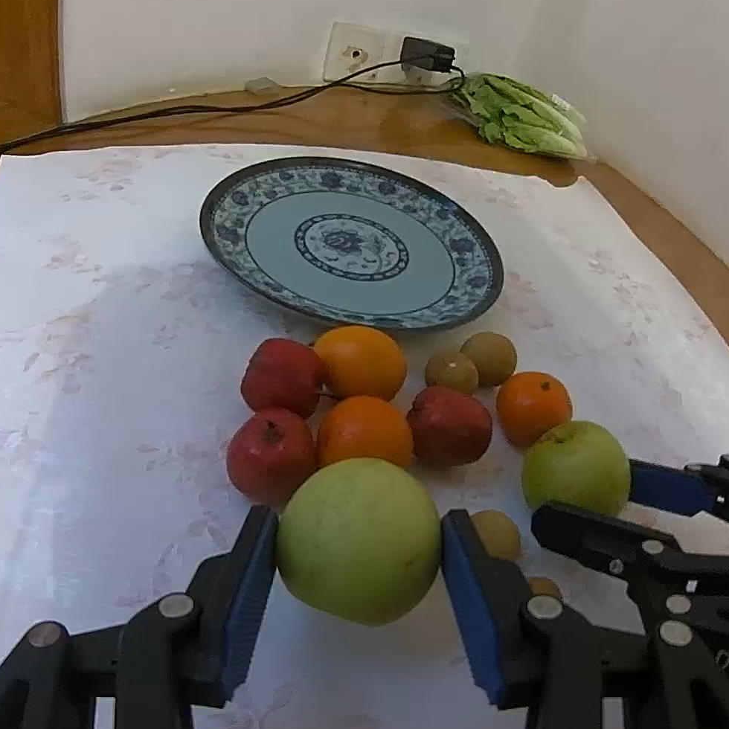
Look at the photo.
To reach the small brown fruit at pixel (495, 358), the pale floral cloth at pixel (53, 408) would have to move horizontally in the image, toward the right.
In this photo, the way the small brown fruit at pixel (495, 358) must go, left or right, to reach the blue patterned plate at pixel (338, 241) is left.
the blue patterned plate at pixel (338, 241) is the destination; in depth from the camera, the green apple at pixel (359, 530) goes farther
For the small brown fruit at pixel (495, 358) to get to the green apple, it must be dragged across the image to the left.
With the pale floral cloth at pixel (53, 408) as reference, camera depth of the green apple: closer.
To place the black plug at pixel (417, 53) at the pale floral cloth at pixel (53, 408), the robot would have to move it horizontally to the left in the image.
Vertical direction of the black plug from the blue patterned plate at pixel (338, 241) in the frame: up
